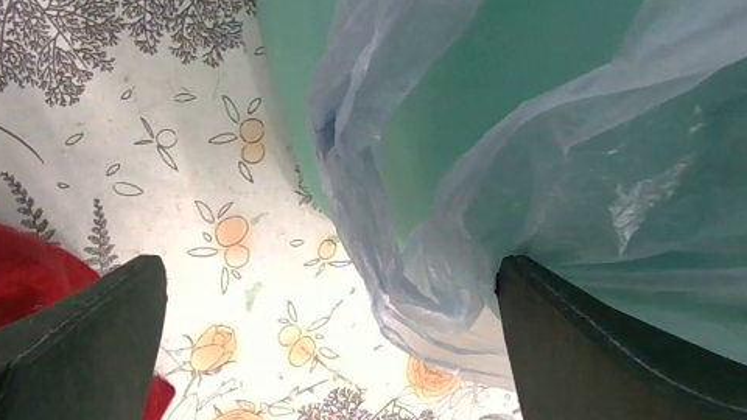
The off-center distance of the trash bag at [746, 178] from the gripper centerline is 2.8 inches right.
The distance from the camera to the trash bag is 4.5 inches.
